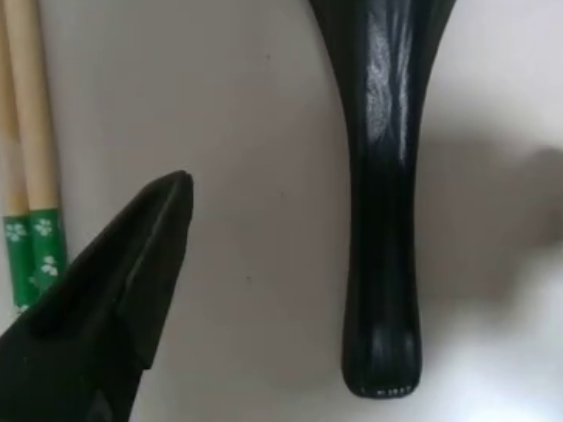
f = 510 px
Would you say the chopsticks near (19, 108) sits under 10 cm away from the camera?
No.
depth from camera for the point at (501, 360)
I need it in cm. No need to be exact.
15 cm.
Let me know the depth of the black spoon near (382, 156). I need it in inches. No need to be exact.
5 in.
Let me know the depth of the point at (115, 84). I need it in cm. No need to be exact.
15 cm.
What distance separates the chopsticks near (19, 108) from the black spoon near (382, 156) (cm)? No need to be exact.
10 cm.
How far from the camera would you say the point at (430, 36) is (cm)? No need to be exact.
12 cm.
